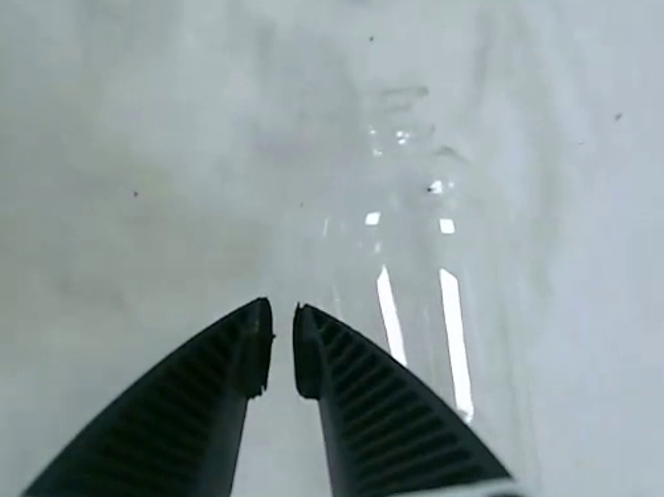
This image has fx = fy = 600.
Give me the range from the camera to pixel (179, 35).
145 millimeters
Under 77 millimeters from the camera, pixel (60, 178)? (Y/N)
N
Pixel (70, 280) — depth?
149 millimeters
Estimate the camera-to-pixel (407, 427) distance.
96 millimeters
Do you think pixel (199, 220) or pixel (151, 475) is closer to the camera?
pixel (151, 475)
